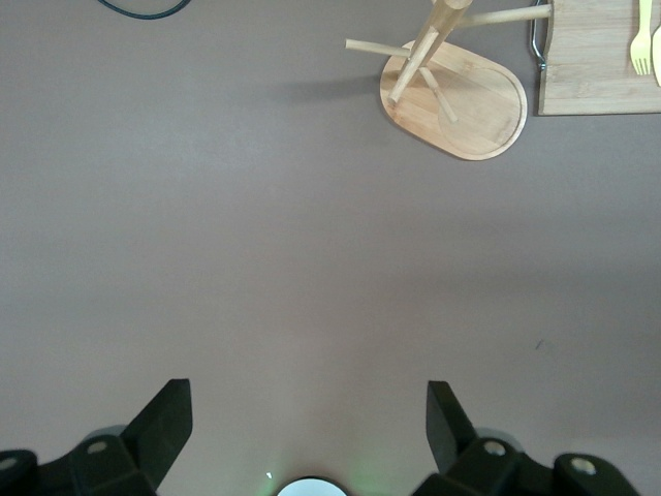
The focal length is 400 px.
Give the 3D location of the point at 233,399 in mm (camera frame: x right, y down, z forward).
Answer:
(-173, 254, 691)

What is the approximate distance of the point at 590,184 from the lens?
0.598 m

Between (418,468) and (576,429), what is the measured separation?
0.914 ft

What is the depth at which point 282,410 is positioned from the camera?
27.25 inches

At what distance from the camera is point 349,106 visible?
1.932ft

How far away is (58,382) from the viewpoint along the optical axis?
0.696 meters

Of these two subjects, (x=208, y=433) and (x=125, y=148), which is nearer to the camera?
(x=125, y=148)

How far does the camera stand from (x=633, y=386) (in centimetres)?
65.9

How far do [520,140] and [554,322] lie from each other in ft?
0.973

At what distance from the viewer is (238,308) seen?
2.156ft

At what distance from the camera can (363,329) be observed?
65.6cm

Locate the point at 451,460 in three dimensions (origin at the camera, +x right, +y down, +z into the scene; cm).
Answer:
(3.4, 6.1, 11.6)

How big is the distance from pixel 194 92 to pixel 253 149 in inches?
4.69

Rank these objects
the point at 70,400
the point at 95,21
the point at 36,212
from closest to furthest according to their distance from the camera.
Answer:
the point at 95,21 → the point at 36,212 → the point at 70,400

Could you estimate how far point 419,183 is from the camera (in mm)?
607

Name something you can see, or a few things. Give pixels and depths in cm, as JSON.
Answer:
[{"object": "rack", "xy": [455, 83], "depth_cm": 56.7}]

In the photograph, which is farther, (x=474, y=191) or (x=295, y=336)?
(x=295, y=336)

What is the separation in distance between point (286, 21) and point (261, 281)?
389mm
